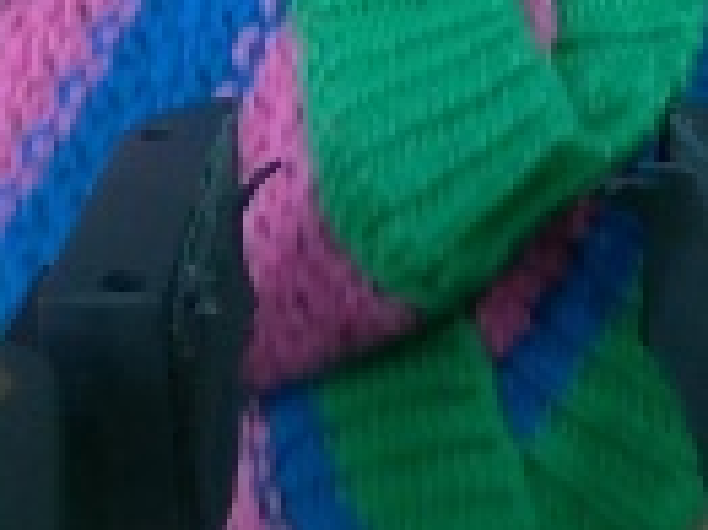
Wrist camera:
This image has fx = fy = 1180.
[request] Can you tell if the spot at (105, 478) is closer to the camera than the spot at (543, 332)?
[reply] yes
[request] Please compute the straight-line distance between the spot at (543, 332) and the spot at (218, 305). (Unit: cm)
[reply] 3.0 cm
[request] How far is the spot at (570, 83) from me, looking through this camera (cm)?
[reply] 10.3 cm
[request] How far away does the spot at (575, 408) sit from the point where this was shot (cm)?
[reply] 9.9 cm
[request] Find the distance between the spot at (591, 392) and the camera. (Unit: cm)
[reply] 9.9 cm
